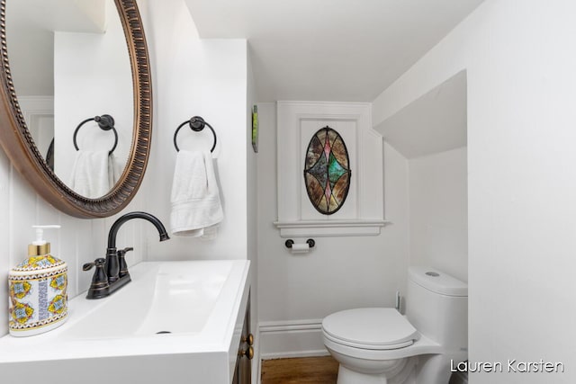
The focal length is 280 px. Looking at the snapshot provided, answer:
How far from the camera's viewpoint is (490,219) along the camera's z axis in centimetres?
104

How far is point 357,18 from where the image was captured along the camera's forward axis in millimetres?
1170

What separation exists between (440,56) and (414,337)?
1442mm

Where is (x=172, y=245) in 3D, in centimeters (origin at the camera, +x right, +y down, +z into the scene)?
(-52, 24, 126)

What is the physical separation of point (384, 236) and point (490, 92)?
1448 mm

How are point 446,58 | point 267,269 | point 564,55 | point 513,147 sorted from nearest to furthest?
point 564,55
point 513,147
point 446,58
point 267,269

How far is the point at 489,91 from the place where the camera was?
1.04 metres

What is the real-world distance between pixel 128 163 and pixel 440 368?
183 centimetres

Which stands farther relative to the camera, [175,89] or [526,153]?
[175,89]

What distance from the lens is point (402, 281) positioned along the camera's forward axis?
2.29 meters

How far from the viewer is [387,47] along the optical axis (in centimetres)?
140

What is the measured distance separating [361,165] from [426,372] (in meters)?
1.43

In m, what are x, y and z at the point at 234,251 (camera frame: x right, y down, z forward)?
(-0.24, 0.27, 1.27)

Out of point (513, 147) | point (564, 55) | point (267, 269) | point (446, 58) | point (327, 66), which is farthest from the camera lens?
point (267, 269)

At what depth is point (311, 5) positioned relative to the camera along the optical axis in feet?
3.60

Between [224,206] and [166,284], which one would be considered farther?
[224,206]

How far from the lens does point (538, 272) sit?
0.85 m

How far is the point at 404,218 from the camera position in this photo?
2307 mm

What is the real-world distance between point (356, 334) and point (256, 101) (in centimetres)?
167

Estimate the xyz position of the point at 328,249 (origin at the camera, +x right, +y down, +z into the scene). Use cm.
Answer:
(32, 45, 223)

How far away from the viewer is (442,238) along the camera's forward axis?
1862mm

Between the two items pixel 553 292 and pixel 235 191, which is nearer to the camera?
pixel 553 292

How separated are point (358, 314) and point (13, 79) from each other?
188cm
